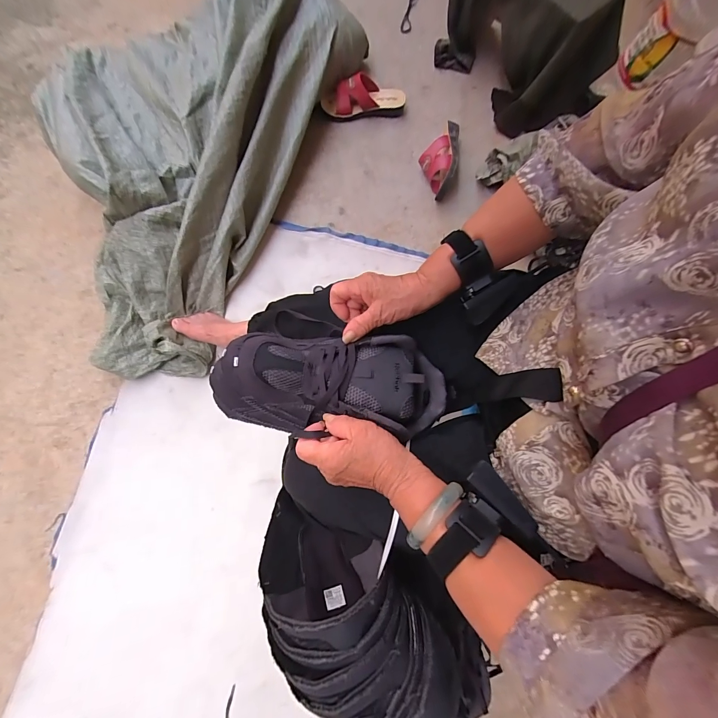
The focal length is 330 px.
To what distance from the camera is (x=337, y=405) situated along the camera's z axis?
0.37 meters

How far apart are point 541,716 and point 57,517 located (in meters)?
0.91

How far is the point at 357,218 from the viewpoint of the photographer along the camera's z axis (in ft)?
2.95

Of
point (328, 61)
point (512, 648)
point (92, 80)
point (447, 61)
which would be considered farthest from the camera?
point (447, 61)

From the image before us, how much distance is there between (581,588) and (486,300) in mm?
265

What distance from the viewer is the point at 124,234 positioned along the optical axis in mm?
717

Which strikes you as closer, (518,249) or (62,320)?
(518,249)

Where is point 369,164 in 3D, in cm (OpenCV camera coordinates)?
(3.0, -55.3, 94.8)

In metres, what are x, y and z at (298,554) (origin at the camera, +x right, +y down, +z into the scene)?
(-0.091, 0.296, 0.506)

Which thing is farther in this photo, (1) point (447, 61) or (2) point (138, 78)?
(1) point (447, 61)

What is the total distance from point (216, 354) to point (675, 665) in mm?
802

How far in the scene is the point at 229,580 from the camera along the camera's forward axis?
68.6 centimetres

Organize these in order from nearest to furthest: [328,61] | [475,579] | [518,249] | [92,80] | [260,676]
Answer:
1. [475,579]
2. [518,249]
3. [260,676]
4. [92,80]
5. [328,61]

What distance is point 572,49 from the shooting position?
2.757ft

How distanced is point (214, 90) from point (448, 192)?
631 millimetres

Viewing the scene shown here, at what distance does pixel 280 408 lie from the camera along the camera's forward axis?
0.41 m

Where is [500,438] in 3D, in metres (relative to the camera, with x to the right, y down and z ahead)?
(0.141, 0.080, 0.333)

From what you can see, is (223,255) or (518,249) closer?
(518,249)

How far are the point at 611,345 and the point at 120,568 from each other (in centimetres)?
90.4

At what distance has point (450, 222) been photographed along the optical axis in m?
0.92

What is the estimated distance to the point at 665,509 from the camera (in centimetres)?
16.7

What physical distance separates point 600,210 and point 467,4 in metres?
1.02

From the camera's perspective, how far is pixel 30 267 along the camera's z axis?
83.7cm
